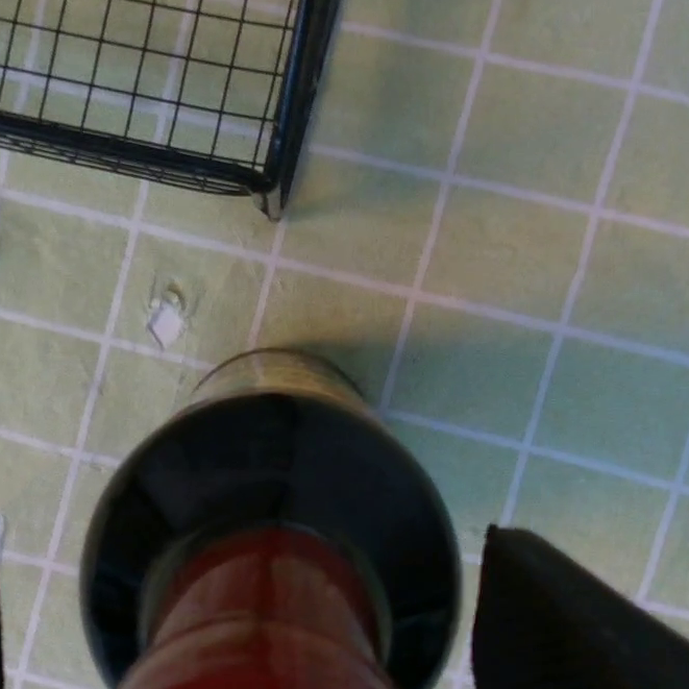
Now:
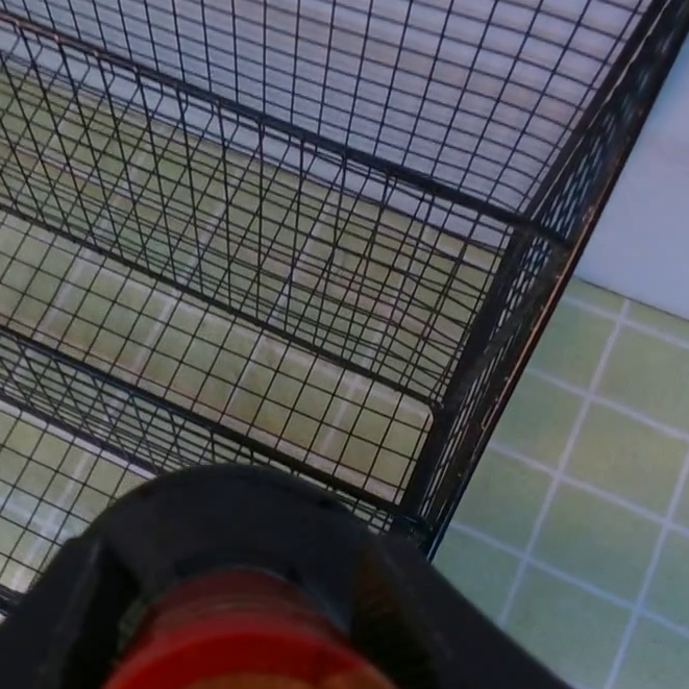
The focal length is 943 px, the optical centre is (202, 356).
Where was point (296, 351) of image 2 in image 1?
out of view
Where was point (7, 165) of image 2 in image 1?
out of view
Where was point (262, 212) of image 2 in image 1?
out of view
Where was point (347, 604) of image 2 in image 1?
on the gripper
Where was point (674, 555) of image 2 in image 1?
out of view
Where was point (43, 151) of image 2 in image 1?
out of view
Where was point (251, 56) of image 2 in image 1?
out of view
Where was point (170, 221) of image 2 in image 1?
out of view
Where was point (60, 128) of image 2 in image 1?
out of view
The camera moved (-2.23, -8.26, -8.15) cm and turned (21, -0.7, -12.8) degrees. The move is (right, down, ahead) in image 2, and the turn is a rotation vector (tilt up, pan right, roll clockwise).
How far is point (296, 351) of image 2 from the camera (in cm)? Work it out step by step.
In image 1: out of view, so can't triangulate
Depth by eye ≈ 45.3 cm
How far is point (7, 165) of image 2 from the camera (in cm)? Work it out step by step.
In image 1: out of view, so can't triangulate
Depth by eye ≈ 49.5 cm
